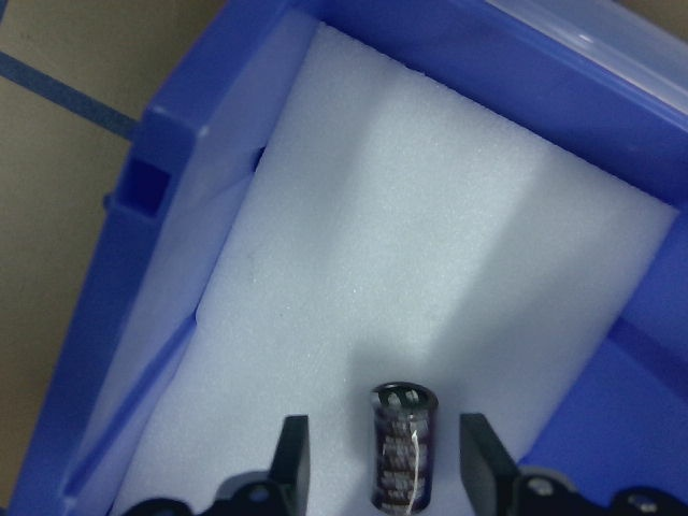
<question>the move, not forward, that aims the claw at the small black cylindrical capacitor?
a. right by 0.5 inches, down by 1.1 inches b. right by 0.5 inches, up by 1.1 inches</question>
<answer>a. right by 0.5 inches, down by 1.1 inches</answer>
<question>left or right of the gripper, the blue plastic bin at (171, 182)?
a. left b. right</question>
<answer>a. left</answer>
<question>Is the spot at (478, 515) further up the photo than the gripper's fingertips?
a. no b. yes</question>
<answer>a. no</answer>
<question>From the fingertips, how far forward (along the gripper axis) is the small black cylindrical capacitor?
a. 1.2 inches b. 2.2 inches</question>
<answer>b. 2.2 inches</answer>
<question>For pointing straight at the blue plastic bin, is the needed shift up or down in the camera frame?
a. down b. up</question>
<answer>b. up</answer>
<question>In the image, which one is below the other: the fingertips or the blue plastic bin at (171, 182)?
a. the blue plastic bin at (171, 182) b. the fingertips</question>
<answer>b. the fingertips</answer>
